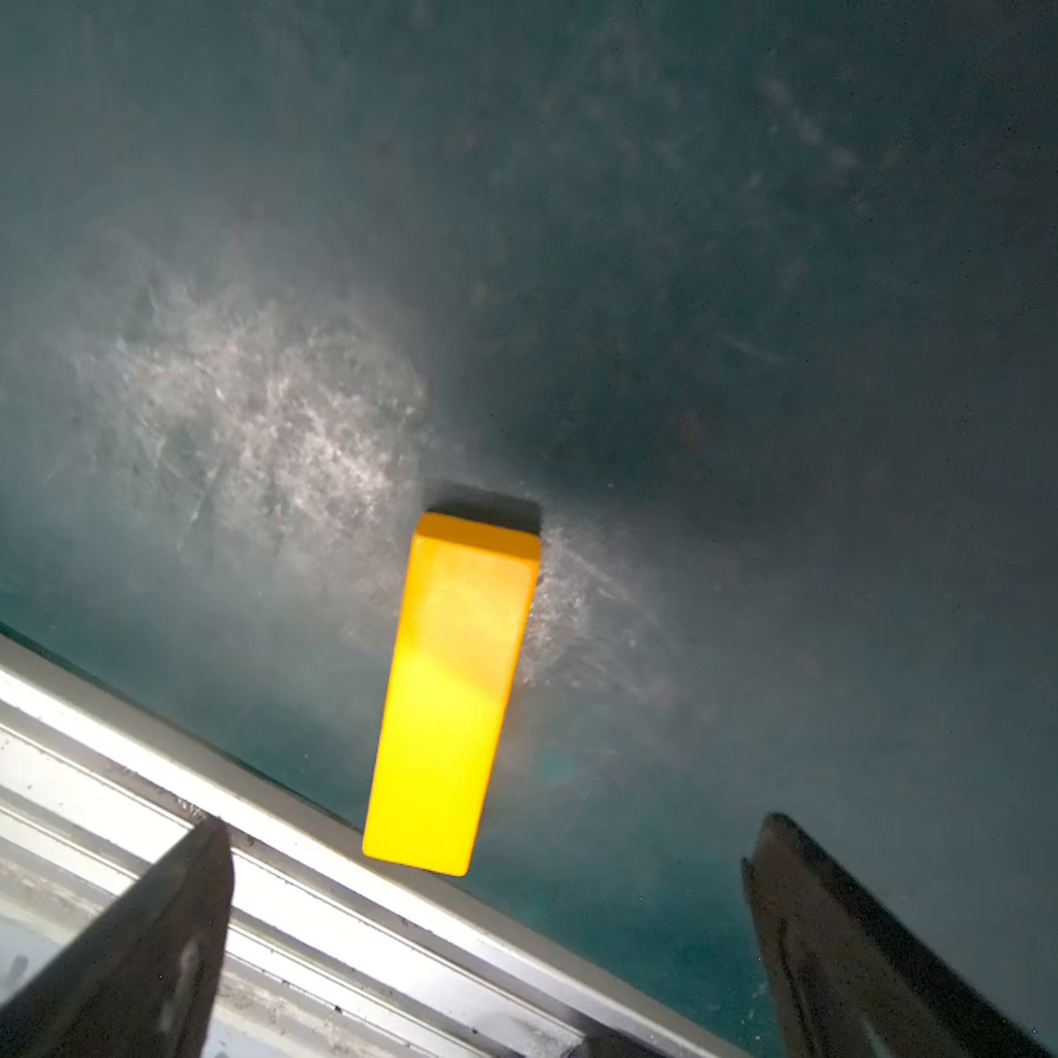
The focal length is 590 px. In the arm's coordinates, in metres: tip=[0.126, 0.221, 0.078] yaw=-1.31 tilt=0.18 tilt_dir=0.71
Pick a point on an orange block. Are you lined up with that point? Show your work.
Orange block: pixel (458, 697)
Going straight down, the gripper lands at: (493, 679)
Offset right in the picture ≈ -0.009 m
Offset up in the picture ≈ -0.005 m
Picture right, in the arm's axes = (cos(yaw), sin(yaw)) = (cos(-1.31), sin(-1.31)) = (0.258, -0.966)
Picture up, in the arm's axes = (-sin(yaw), cos(yaw)) = (0.966, 0.258)
Move = offset right × picture right + offset up × picture up = -0.009 × (0.258, -0.966) + (-0.005) × (0.966, 0.258) = (-0.007, 0.007) m
Goal = tip + move = (0.126, 0.221) + (-0.007, 0.007) = (0.119, 0.228) m
Distance to move = √((-0.007)² + 0.007²) = 0.010 m
Lined up (within 0.02 m)? 0.010 < 0.02, so yes
